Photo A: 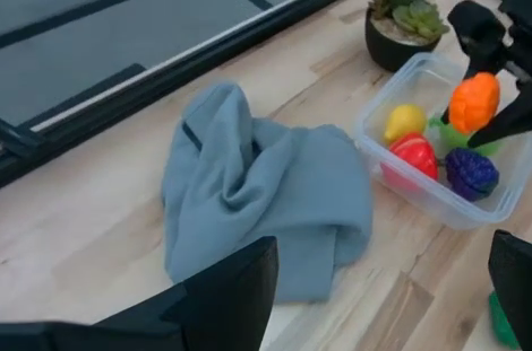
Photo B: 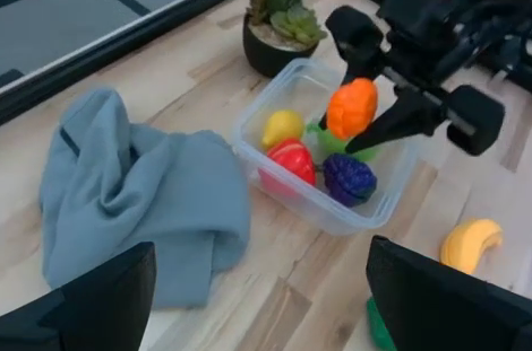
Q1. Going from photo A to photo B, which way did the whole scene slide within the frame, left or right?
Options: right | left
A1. left

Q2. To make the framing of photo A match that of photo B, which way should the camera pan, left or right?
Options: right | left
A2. right

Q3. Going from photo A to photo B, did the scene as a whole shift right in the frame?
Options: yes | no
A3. no

